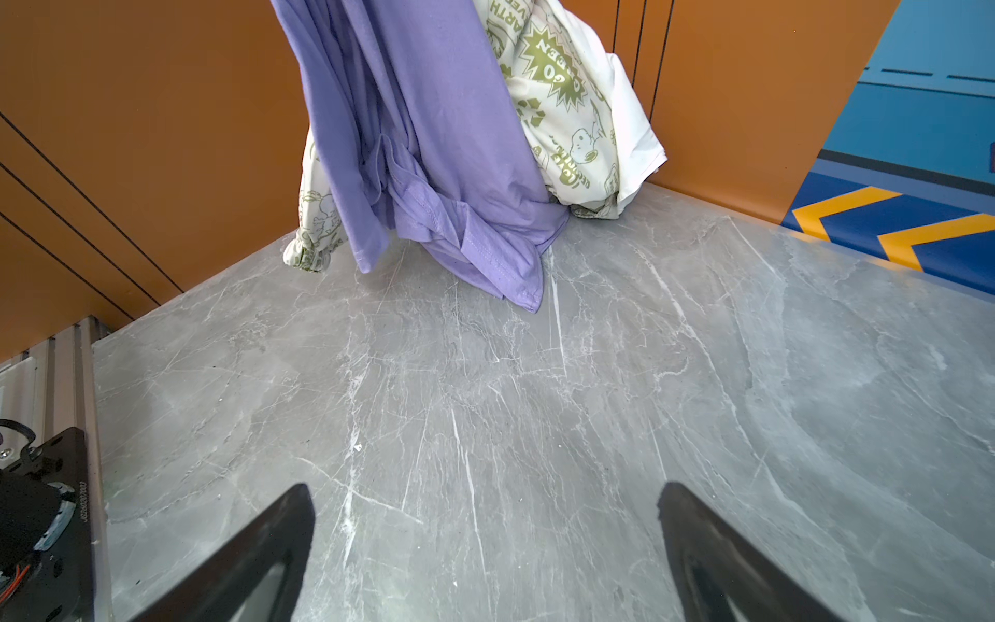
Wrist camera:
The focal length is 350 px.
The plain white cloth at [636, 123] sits 38.8 cm from the gripper's fingertips.
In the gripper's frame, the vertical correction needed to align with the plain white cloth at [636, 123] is 7.9 cm up.
